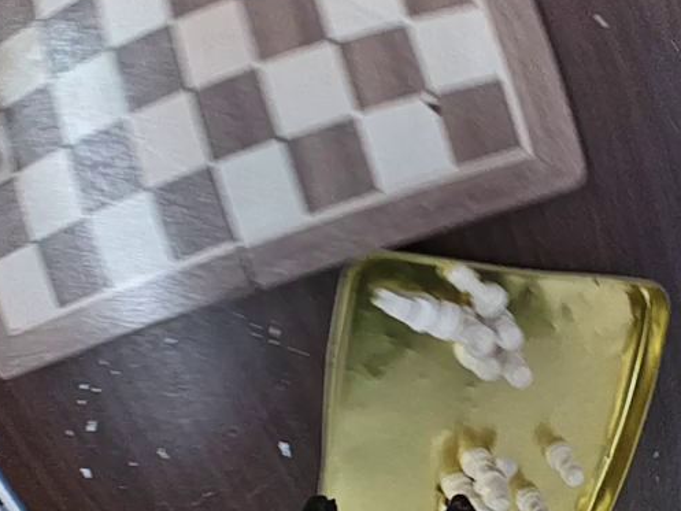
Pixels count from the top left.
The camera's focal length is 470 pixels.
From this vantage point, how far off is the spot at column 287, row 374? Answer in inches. Around 8.3 inches.
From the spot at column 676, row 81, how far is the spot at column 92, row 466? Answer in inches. It's about 15.2 inches.
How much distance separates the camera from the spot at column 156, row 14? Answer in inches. That's 6.3 inches.
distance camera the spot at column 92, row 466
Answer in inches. Approximately 8.4 inches.
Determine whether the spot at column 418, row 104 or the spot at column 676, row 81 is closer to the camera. Looks like the spot at column 418, row 104.
